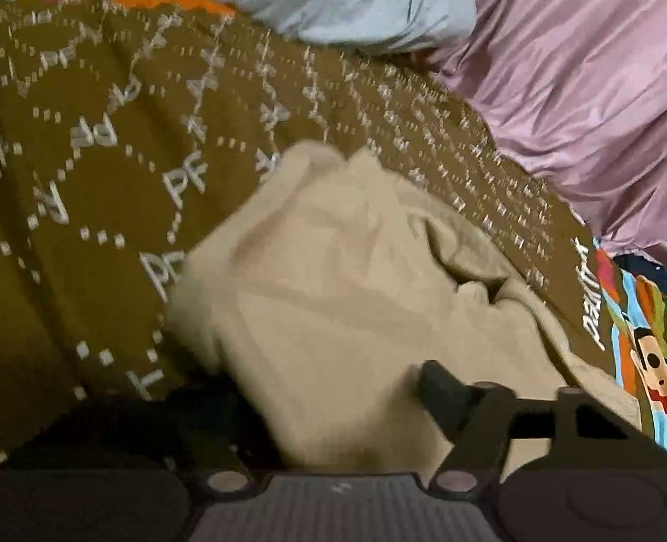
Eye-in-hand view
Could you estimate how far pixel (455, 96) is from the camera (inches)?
Approximately 35.0 inches
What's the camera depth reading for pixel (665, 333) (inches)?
Approximately 31.0 inches
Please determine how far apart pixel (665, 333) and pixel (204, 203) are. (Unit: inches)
Approximately 46.1 inches
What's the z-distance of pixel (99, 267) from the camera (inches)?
Approximately 5.6 inches
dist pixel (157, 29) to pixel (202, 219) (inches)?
Approximately 11.5 inches
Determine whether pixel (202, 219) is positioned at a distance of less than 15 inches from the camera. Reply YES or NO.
YES
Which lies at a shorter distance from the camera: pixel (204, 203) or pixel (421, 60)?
Pixel (204, 203)
